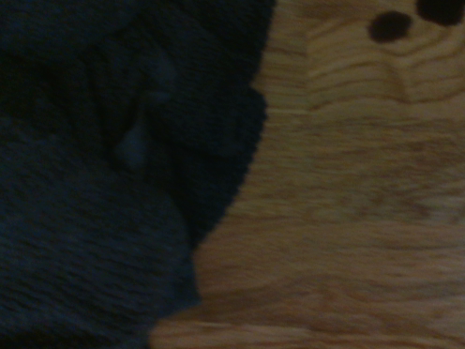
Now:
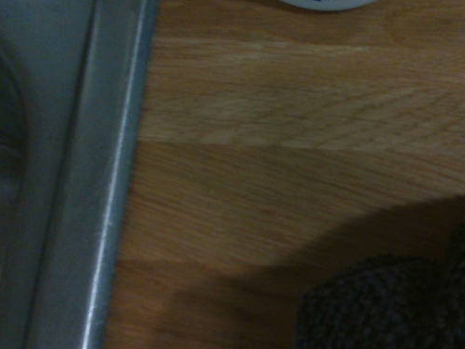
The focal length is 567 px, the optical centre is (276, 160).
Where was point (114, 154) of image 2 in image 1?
out of view
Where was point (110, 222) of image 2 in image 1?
out of view
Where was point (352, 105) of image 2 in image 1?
out of view
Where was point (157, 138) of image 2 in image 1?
out of view
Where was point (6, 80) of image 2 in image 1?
out of view
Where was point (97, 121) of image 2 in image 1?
out of view
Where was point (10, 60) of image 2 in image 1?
out of view
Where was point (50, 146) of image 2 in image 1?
out of view
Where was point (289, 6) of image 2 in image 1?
out of view
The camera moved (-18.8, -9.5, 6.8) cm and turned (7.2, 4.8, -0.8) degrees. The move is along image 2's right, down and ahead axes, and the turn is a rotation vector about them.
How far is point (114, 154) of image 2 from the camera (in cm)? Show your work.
In image 1: out of view, so can't triangulate
Depth by eye ≈ 22.6 cm
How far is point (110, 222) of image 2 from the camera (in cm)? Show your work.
In image 1: out of view, so can't triangulate
Depth by eye ≈ 21.8 cm
